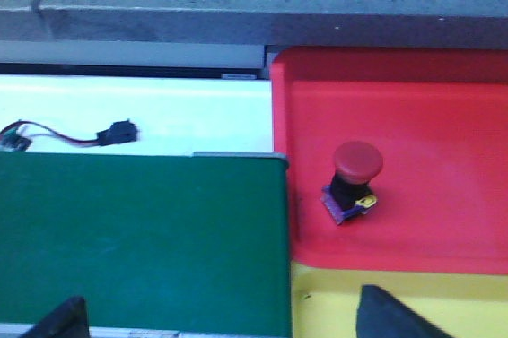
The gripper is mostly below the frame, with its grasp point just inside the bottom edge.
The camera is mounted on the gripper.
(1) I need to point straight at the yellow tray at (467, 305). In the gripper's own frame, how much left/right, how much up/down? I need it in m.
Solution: right 0.201 m / down 0.136 m
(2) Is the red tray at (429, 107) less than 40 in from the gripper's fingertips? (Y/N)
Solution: Y
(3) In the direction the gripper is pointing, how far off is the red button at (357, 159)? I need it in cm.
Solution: 24.5 cm
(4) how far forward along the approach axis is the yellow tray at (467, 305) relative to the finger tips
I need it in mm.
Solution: 220 mm
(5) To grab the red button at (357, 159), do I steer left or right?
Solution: right
